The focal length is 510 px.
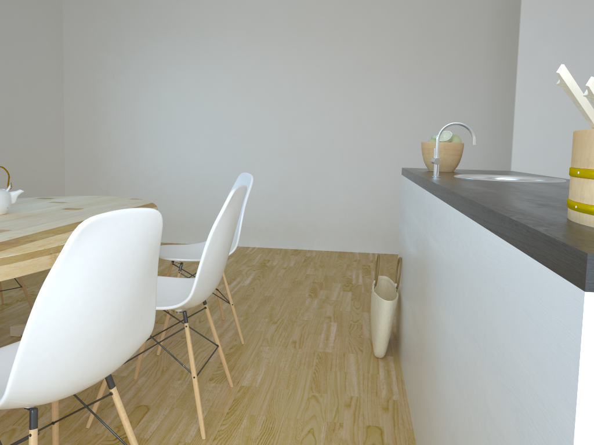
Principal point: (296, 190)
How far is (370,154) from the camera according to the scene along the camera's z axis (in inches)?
202

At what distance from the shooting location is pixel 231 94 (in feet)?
17.2

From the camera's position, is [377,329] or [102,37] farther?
[102,37]

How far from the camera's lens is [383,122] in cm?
508

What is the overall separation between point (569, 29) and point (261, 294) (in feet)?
9.26

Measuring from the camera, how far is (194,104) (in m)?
5.30

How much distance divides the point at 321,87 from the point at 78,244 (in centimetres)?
427

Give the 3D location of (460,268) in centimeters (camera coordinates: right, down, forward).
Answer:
(37, 18, 116)

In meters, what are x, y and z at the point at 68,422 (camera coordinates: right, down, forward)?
(-0.86, 0.87, 1.92)

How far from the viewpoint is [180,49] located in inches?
208

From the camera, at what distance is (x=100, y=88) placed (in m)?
5.41

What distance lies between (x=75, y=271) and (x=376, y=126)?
427cm

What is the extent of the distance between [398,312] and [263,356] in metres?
0.76

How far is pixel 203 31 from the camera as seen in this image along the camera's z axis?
5.23 meters

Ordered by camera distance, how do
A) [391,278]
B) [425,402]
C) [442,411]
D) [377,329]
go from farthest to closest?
[391,278] → [377,329] → [425,402] → [442,411]

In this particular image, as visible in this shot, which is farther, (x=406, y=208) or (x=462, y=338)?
(x=406, y=208)

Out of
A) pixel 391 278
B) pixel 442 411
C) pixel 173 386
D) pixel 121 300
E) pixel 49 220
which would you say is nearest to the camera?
pixel 121 300

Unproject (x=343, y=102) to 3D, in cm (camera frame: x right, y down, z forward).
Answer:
(46, -88, 511)

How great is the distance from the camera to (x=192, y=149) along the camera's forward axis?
17.5 ft

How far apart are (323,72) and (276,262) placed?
1.94 meters

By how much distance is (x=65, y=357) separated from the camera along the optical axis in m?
1.13

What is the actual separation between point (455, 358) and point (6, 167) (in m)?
4.58

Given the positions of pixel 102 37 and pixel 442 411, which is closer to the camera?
pixel 442 411
